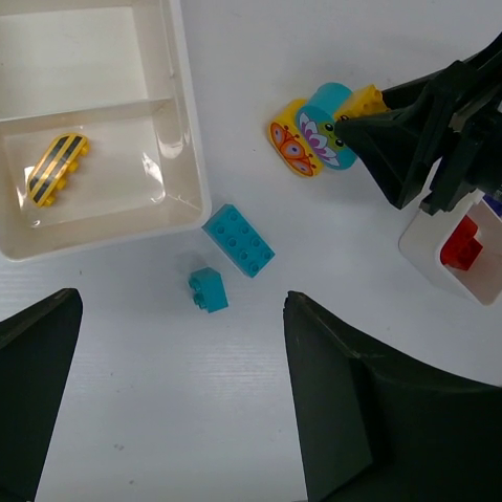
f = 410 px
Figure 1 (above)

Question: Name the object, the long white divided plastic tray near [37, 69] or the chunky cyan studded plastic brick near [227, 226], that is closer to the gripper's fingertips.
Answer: chunky cyan studded plastic brick

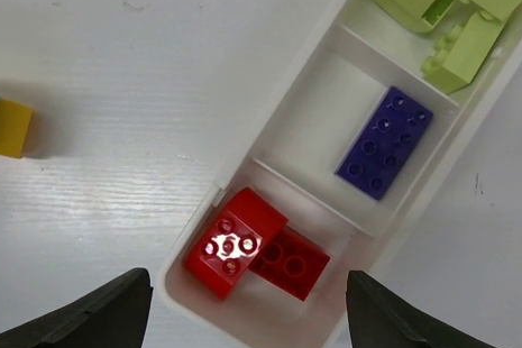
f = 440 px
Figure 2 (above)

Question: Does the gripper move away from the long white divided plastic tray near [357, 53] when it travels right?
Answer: No

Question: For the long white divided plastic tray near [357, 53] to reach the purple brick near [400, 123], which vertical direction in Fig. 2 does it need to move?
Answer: down

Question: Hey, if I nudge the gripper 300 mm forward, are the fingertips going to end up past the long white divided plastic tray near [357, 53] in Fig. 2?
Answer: Yes

